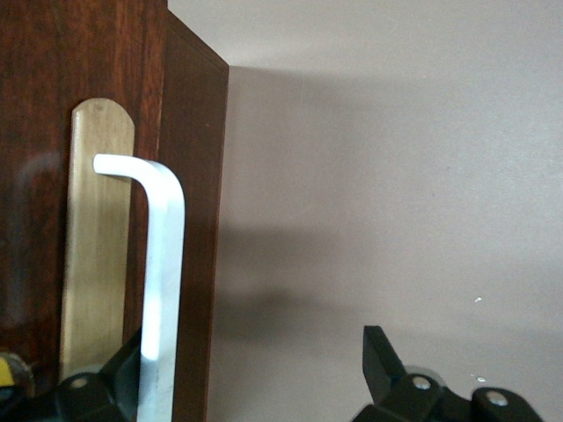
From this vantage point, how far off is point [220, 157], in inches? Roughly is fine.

Approximately 11 inches

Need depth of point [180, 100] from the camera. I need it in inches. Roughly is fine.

Approximately 8 inches

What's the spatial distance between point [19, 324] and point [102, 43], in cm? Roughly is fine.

Approximately 11 centimetres

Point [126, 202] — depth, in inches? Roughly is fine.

Approximately 6 inches

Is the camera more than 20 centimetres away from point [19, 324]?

Nope

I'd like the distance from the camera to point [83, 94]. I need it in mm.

Approximately 130 millimetres

